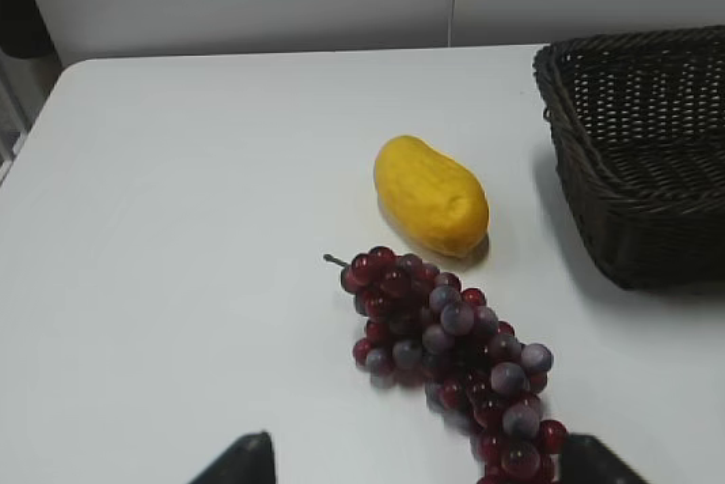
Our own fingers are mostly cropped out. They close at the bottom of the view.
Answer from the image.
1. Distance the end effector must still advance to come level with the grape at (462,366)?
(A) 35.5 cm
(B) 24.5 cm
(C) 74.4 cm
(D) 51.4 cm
(B)
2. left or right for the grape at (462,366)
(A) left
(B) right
(B)
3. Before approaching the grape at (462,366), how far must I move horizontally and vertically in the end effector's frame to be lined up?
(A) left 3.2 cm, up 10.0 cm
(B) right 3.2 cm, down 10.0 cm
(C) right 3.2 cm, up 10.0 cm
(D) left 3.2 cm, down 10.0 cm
(B)
